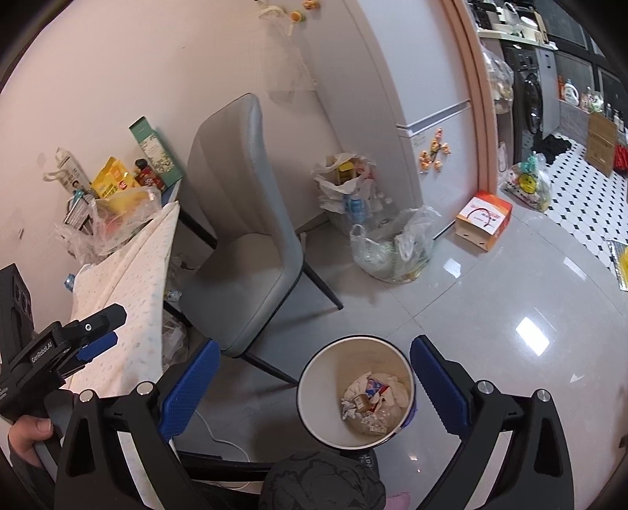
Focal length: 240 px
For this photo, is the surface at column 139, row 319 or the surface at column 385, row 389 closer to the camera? the surface at column 139, row 319
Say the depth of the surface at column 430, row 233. approx. 32.4 inches
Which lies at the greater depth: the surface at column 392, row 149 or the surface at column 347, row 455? the surface at column 392, row 149
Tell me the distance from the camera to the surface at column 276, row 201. approx. 22.7 inches
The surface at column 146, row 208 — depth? approx. 22.9 inches
